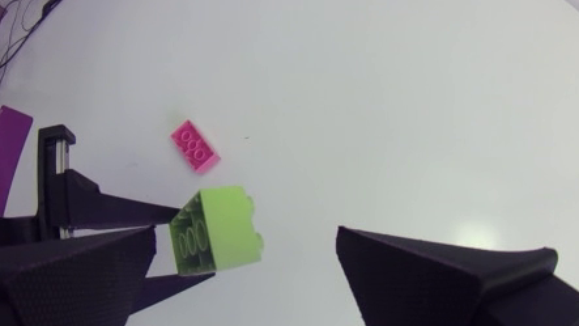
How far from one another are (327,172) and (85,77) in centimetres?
47.0

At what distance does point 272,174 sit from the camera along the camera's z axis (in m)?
0.338

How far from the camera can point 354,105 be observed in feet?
1.124

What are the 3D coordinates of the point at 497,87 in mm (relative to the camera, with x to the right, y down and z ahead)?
(279, -96, 315)

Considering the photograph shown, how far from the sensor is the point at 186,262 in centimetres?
13.3

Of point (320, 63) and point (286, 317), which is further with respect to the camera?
point (320, 63)

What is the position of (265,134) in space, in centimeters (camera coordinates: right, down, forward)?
(-2.8, -3.4, 35.2)

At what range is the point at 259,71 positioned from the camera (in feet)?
1.236

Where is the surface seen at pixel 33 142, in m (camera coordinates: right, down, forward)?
(-0.517, -0.041, 0.440)

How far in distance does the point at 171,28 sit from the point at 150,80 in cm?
10.4

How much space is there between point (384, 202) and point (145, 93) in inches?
14.31

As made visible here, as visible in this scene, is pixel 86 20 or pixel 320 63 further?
pixel 86 20

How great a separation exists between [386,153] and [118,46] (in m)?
0.483

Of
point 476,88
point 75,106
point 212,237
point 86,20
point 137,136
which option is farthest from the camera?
point 86,20

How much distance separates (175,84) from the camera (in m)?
0.397

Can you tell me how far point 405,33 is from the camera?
14.01 inches

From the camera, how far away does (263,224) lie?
1.066 ft

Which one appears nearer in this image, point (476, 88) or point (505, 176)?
point (505, 176)

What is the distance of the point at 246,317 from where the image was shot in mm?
299

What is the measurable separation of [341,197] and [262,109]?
14.3 cm

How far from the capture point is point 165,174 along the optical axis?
362 millimetres

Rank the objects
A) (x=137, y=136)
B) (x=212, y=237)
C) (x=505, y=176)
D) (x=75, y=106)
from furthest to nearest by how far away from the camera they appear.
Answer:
(x=75, y=106) → (x=137, y=136) → (x=505, y=176) → (x=212, y=237)

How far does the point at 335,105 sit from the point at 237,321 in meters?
0.274
